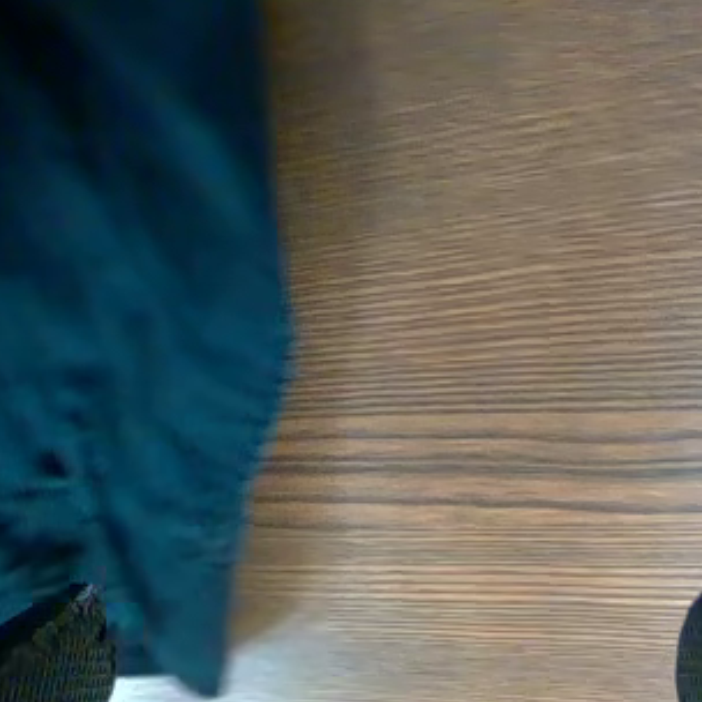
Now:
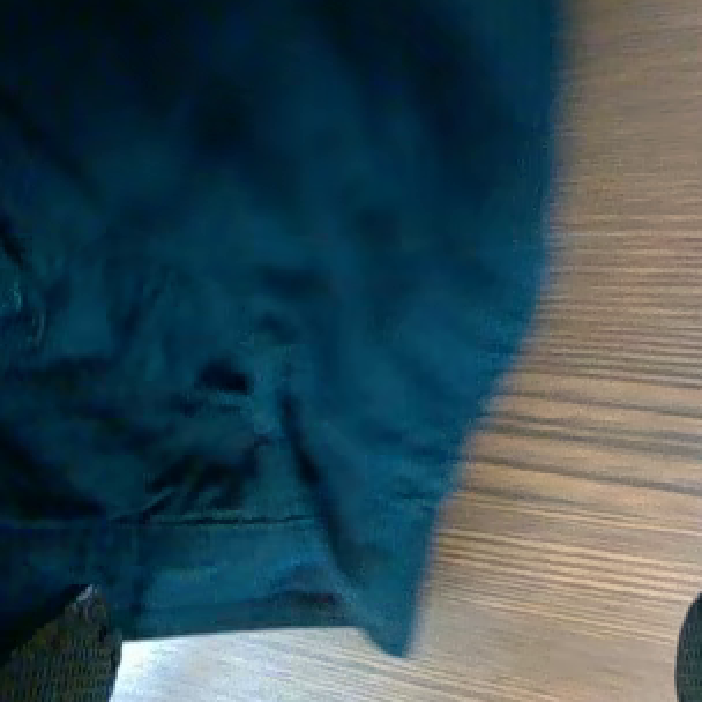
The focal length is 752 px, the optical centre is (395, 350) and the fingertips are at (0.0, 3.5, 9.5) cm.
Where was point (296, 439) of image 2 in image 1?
[107, 514]
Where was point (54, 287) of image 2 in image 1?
out of view
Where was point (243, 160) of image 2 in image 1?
[37, 280]
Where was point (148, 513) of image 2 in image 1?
[6, 592]
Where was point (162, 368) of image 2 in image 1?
[3, 461]
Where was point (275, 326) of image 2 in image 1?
[77, 417]
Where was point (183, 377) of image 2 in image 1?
[21, 468]
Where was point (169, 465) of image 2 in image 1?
[23, 546]
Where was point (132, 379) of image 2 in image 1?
out of view
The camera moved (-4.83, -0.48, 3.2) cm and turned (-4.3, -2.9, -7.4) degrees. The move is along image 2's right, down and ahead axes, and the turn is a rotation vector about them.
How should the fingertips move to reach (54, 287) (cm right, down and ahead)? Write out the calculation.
In image 1: out of view, so can't triangulate
Depth by eye ≈ 23.9 cm
Right of the camera = (x - centre x) · depth / focal length = (54 - 395) · 23.9 / 752 = -10.8 cm
Down from the camera = (y - centre y) · depth / focal length = (287 - 350) · 23.9 / 752 = -2.0 cm
From the fingertips = (right, down, depth) - fingertips = (-10.8, -2.0, 23.9) - (0.0, 3.5, 9.5) = (-10.8, -5.5, 14.4) cm
Between the fingers? no
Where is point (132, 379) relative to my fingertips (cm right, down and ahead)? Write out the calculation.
In image 1: out of view, so can't triangulate
Depth by eye ≈ 23.8 cm
Right of the camera = (x - centre x) · depth / focal length = (132 - 395) · 23.8 / 752 = -8.3 cm
Down from the camera = (y - centre y) · depth / focal length = (379 - 350) · 23.8 / 752 = 0.9 cm
From the fingertips = (right, down, depth) - fingertips = (-8.3, 0.9, 23.8) - (0.0, 3.5, 9.5) = (-8.3, -2.6, 14.3) cm
Between the fingers? no
